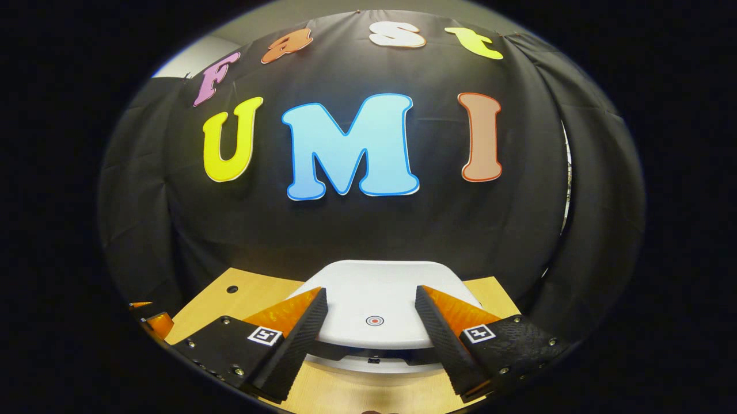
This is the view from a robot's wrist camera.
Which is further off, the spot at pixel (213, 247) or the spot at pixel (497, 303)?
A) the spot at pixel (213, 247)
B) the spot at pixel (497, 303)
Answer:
A)
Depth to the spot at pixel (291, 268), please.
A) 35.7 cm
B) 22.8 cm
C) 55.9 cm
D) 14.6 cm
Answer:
C)
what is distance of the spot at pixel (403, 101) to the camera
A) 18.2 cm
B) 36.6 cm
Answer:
B)
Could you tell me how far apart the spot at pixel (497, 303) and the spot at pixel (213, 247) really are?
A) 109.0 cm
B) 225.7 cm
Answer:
A)
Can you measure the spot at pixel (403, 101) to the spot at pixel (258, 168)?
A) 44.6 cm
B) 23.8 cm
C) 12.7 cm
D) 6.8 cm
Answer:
A)
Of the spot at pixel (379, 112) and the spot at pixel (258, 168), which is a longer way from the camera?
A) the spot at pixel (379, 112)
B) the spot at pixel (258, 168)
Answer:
B)
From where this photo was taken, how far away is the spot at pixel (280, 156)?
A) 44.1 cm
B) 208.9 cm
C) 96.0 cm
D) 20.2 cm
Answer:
A)
